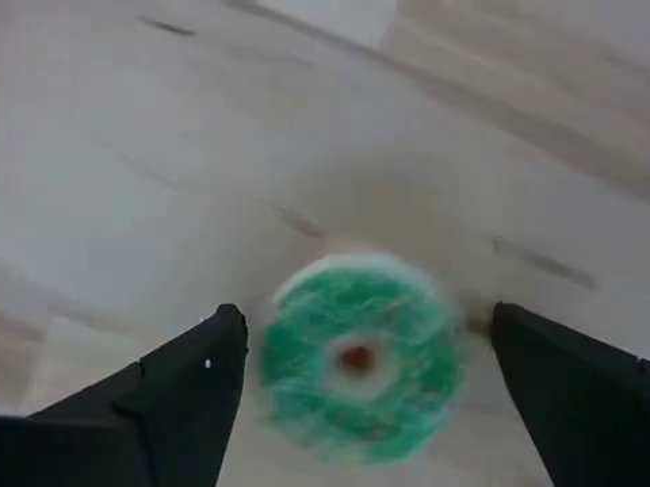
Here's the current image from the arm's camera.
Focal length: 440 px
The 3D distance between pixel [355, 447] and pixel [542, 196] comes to 0.070 m.
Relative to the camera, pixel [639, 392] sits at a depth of 0.062 m.
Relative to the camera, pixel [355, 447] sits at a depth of 0.095 m.
